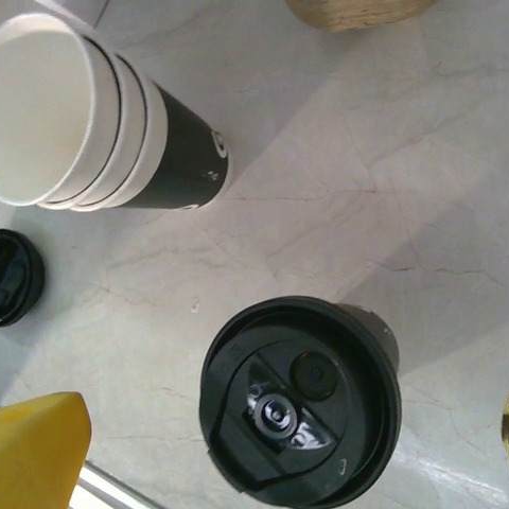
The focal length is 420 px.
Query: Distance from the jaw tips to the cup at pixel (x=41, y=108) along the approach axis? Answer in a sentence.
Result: Projected onto the approach axis, the distance from the fingertips to the cup at pixel (x=41, y=108) comes to 6.8in.
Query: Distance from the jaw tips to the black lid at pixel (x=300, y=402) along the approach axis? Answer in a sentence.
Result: Projected onto the approach axis, the distance from the fingertips to the black lid at pixel (x=300, y=402) comes to 2.1in.
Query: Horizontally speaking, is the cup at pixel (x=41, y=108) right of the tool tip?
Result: No.
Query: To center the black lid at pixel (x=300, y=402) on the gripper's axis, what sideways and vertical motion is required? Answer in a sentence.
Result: To center the black lid at pixel (x=300, y=402) on the tool axis, the gripper moves 0.1in right and 2.0in down.
